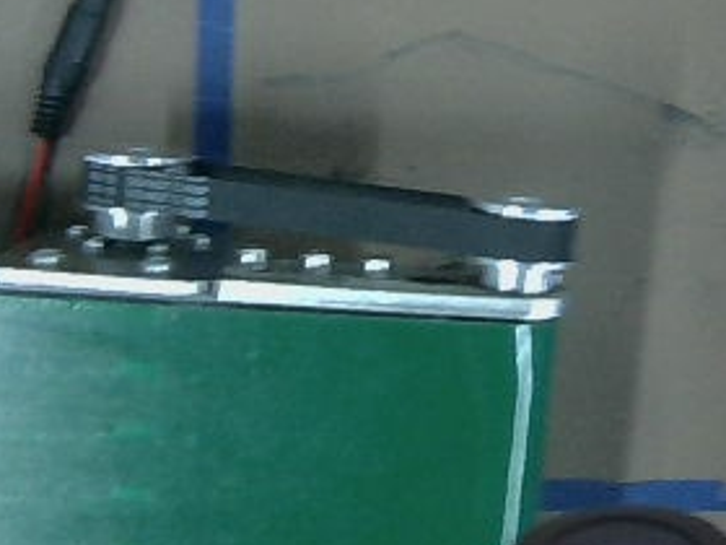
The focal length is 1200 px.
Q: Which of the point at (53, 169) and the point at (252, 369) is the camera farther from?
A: The point at (53, 169).
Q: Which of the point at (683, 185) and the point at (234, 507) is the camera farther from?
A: The point at (683, 185).
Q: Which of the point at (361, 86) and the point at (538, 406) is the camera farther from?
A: The point at (361, 86).
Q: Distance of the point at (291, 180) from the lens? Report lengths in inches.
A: 11.4 in.
